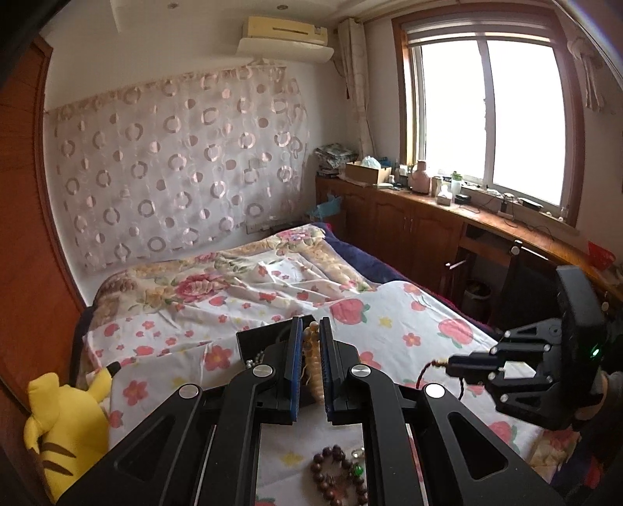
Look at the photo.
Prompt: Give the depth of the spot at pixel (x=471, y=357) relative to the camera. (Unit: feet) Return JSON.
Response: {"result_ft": 0.6}

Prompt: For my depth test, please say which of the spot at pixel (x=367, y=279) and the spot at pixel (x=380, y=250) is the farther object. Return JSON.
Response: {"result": "spot at pixel (x=380, y=250)"}

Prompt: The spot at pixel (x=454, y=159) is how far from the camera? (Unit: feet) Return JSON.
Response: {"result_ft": 5.1}

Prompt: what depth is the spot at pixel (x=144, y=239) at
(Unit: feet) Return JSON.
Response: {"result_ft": 5.5}

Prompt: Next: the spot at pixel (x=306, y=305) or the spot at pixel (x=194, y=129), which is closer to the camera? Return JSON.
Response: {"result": "spot at pixel (x=306, y=305)"}

